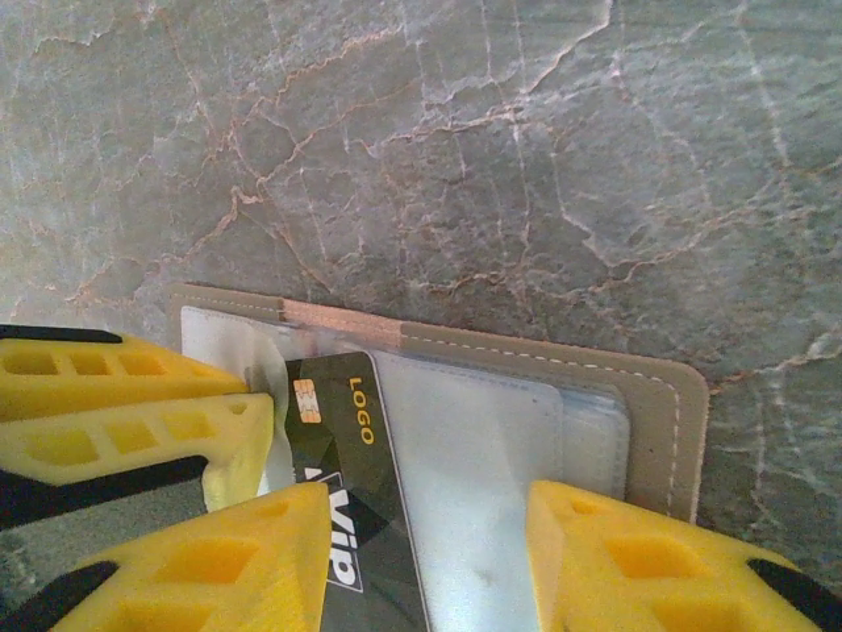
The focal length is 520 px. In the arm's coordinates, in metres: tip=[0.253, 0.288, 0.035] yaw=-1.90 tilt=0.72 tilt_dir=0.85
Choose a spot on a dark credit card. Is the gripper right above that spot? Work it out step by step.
Dark credit card: pixel (337, 433)
Spot straight below the gripper: (469, 476)
Offset right in the picture ≈ -0.036 m
Offset up in the picture ≈ -0.001 m
Picture right, in the arm's axes = (cos(yaw), sin(yaw)) = (cos(-1.90), sin(-1.90)) = (-0.323, -0.946)
Picture up, in the arm's axes = (-sin(yaw), cos(yaw)) = (0.946, -0.323)
Move = offset right × picture right + offset up × picture up = -0.036 × (-0.323, -0.946) + (-0.001) × (0.946, -0.323) = (0.011, 0.034) m
Target = tip + move = (0.253, 0.288) + (0.011, 0.034) = (0.264, 0.322) m
Length of the move = √(0.011² + 0.034²) = 0.036 m
Lined up (within 0.02 m)? 0.036 ≥ 0.02, so no
